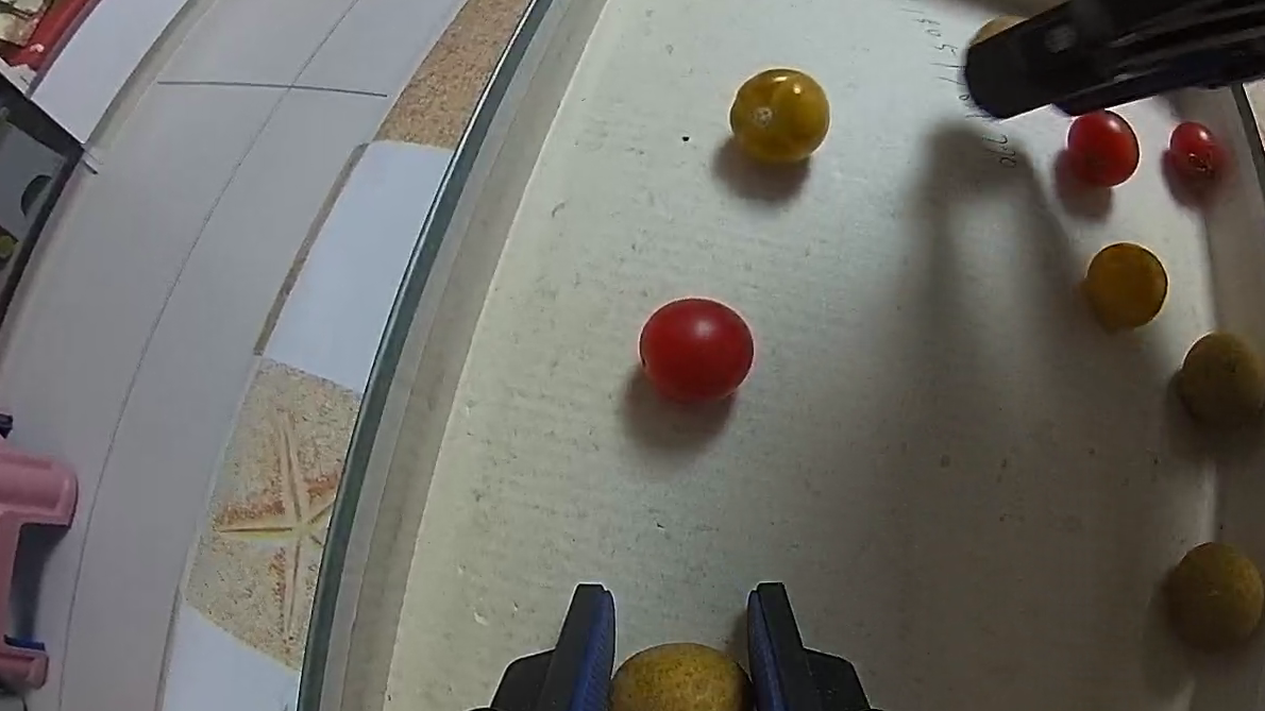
The yellow tomato at (x=778, y=116) remains still. In the picture, must the red tomato at (x=695, y=350) travel down or up to get to it?
Answer:
up
Does the width of the red tomato at (x=695, y=350) fall short of 1cm?
Answer:
no
